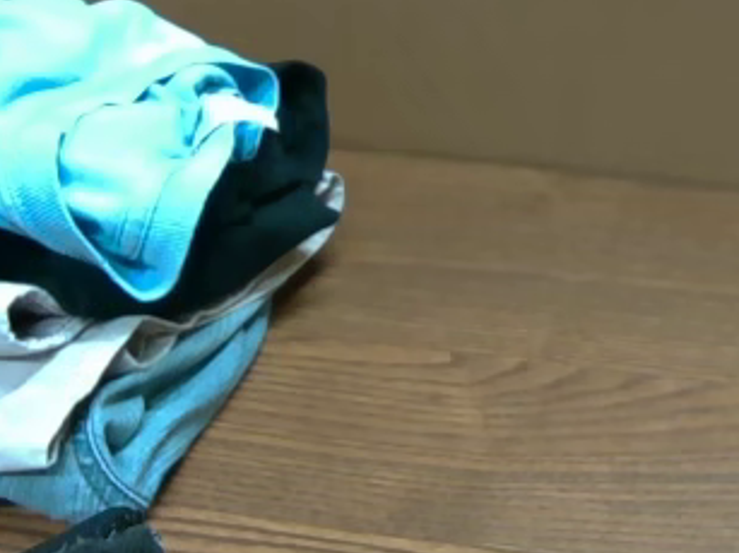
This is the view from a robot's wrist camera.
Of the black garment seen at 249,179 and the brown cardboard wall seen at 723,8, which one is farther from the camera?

brown cardboard wall

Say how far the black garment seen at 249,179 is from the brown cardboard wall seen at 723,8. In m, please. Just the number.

0.345

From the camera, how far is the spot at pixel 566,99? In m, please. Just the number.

0.572

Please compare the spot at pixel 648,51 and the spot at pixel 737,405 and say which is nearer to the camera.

spot at pixel 737,405

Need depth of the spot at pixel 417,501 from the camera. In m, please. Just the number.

0.324

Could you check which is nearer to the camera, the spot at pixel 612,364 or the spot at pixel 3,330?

spot at pixel 3,330

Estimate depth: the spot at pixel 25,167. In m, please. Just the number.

0.307

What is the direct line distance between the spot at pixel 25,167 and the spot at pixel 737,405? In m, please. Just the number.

0.320

